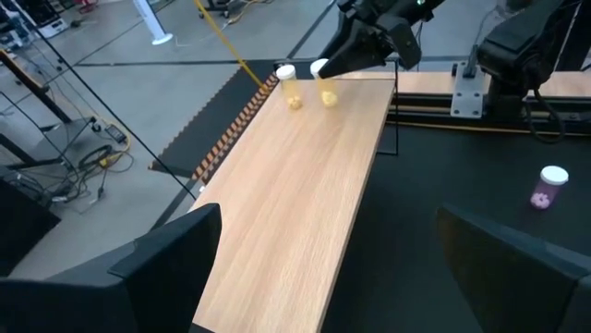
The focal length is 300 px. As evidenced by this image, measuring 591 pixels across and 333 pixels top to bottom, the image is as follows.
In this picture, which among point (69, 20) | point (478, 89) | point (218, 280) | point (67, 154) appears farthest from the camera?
point (69, 20)

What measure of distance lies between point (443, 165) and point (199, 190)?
1627mm

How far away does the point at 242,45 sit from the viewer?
330.4cm

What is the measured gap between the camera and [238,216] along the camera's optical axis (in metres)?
0.337

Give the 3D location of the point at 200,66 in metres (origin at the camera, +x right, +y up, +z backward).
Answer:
(-1.033, 1.098, -3.174)

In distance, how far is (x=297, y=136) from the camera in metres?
0.409

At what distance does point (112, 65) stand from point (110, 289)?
472.1cm

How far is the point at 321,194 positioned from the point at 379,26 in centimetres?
18.3

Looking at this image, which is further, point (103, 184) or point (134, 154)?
point (134, 154)

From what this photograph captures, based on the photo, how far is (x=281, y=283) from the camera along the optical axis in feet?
0.892

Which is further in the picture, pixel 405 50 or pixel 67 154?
pixel 67 154

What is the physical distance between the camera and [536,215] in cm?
40.4

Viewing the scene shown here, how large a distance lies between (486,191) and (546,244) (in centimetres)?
43.6

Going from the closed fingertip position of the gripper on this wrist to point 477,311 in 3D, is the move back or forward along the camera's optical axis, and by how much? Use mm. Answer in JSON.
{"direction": "back", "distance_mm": 25}

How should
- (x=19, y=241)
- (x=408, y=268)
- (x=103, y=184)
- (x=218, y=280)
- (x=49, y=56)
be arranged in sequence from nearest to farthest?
(x=218, y=280), (x=408, y=268), (x=19, y=241), (x=103, y=184), (x=49, y=56)

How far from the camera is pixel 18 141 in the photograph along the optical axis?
9.074ft

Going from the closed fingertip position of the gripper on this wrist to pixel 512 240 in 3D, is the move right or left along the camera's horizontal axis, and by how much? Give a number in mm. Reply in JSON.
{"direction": "right", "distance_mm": 44}

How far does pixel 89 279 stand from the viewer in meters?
0.058

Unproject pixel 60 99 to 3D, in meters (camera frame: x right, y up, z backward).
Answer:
(-2.542, 0.747, -3.166)

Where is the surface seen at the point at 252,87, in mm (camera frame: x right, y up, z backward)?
(-394, 712, -2603)

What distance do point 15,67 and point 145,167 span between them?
4.315 feet

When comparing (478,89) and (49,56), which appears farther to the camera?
(49,56)

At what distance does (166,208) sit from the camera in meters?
1.856

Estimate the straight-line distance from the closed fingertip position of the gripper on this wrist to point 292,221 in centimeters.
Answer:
21.0

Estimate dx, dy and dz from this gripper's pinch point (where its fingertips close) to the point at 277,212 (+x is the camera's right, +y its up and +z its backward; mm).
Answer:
(-32, -28, -219)

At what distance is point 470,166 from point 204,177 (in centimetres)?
170.2

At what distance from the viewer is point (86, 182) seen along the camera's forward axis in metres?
2.265
